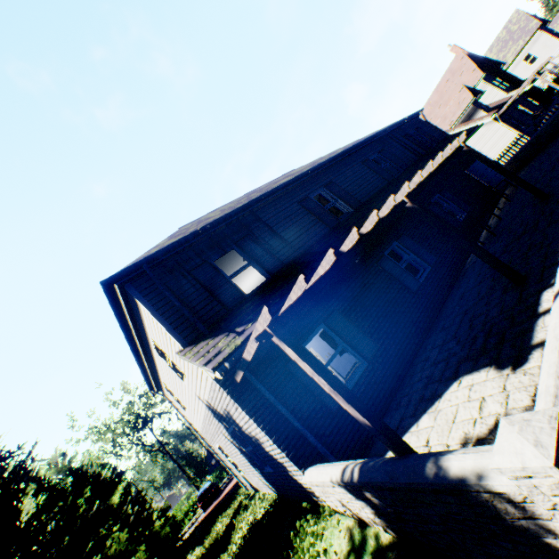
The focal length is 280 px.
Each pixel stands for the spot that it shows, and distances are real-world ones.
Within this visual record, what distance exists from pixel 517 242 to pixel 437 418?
6.09 metres

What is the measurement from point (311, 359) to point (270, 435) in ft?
10.7

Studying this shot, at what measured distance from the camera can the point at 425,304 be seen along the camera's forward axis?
9313 millimetres

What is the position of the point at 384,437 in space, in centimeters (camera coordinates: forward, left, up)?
(342, -125, -190)

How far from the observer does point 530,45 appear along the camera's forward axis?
37514 mm

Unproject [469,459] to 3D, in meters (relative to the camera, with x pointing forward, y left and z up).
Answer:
(2.41, -1.60, -1.52)

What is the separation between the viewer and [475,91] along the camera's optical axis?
2454 cm

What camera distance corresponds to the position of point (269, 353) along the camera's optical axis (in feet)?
22.8

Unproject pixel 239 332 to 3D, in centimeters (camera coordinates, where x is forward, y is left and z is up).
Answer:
(608, 85, -113)

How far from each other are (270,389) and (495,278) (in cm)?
644

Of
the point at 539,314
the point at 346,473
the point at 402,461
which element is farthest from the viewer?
the point at 539,314

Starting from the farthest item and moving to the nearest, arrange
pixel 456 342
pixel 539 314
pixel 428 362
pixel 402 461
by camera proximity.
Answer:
pixel 428 362 → pixel 456 342 → pixel 539 314 → pixel 402 461

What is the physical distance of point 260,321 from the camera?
400 cm

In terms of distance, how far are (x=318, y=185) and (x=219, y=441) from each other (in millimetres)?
10962

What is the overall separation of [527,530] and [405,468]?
1.03 m

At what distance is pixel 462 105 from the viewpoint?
78.7 ft

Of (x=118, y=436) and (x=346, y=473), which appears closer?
(x=346, y=473)

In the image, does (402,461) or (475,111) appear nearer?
(402,461)

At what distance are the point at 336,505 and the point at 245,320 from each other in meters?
3.91

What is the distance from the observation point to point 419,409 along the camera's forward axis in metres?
5.67

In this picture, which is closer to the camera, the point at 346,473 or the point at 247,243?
the point at 346,473

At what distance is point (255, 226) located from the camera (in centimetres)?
935

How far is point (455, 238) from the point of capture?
6.34m
